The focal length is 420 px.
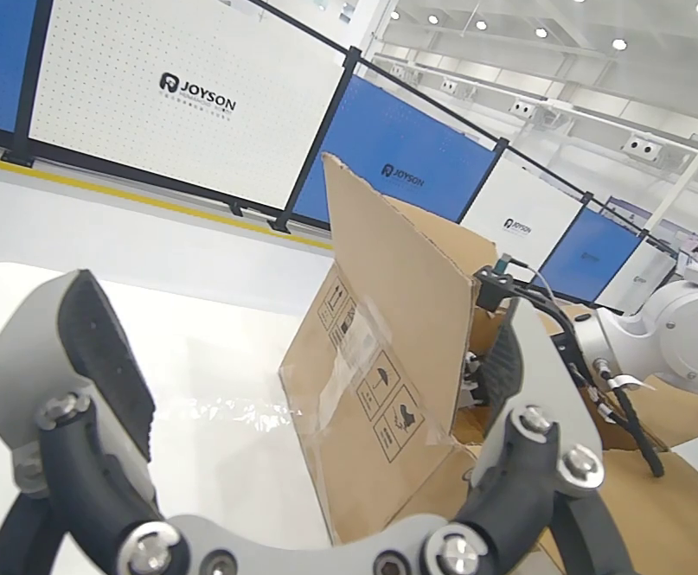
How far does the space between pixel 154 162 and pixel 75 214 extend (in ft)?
1.988

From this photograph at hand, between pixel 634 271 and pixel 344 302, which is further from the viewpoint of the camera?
pixel 634 271

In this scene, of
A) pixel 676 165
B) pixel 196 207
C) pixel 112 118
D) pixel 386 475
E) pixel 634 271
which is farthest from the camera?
pixel 676 165

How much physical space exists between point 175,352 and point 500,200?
10.934 feet

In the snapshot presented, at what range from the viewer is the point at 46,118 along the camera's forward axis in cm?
178.5

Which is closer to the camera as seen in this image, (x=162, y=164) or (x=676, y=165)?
(x=162, y=164)

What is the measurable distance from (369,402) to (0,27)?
88.36 inches

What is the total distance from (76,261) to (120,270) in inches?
6.24

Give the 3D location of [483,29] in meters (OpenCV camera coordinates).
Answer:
(2.356, -4.515, 7.261)

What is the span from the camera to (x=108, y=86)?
1835mm

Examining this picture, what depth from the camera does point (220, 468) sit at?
34.9 centimetres

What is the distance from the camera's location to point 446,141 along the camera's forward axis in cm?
289.6

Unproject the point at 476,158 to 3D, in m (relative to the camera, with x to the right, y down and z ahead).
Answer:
(0.918, -0.936, 3.071)

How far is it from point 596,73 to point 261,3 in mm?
7137

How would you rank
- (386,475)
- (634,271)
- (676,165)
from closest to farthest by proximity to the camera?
(386,475)
(634,271)
(676,165)

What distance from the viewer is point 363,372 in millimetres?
341

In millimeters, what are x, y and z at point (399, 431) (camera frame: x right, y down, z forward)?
(35, 101, 294)

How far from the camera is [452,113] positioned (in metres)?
2.845

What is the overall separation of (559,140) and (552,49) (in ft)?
5.043

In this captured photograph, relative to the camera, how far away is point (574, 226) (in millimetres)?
3870

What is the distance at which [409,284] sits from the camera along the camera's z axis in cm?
26.1

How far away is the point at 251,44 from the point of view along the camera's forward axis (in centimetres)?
203.8

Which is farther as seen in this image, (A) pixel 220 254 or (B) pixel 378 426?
(A) pixel 220 254
